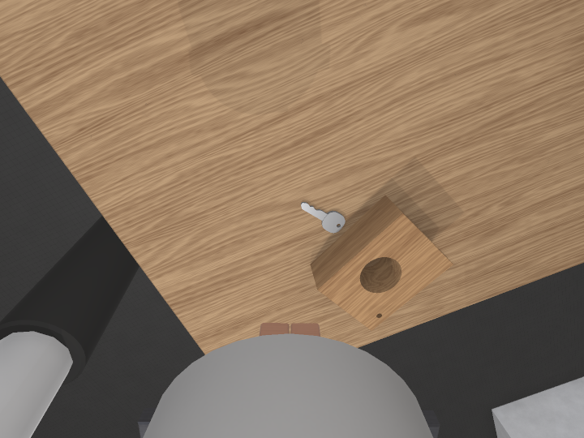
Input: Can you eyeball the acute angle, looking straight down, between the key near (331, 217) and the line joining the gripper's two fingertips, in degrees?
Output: 33
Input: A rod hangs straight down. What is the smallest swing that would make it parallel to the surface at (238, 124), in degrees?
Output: 90
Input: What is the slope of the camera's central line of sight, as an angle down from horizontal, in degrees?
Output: 64
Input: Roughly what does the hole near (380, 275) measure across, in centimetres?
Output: 4
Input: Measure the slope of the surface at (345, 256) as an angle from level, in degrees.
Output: 90
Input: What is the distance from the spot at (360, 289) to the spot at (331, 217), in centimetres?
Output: 7
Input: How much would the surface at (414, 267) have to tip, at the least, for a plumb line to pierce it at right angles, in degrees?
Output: 0
